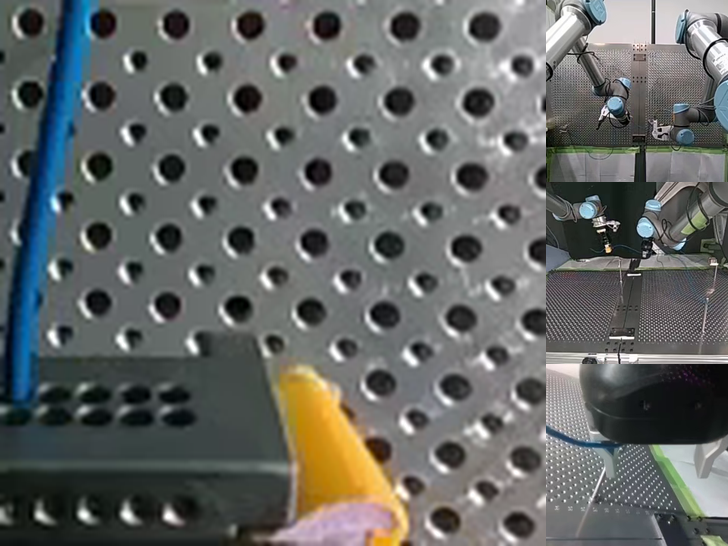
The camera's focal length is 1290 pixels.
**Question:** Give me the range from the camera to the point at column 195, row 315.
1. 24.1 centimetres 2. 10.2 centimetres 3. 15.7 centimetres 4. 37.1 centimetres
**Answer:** 4.

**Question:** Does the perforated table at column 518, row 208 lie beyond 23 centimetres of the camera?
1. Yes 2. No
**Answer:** 1.

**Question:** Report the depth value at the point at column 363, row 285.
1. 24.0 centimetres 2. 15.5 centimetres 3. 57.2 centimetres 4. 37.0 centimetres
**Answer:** 4.

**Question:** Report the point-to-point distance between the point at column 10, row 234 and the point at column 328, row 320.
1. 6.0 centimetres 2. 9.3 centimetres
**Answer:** 2.

